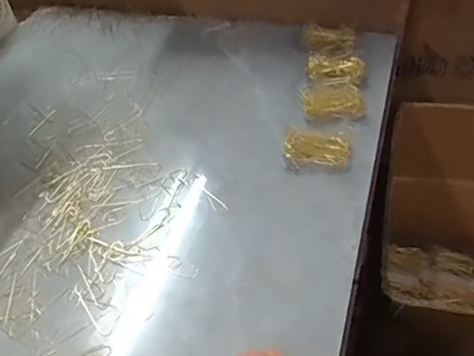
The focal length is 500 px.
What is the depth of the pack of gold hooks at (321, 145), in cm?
54.1
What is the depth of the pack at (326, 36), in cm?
68.6
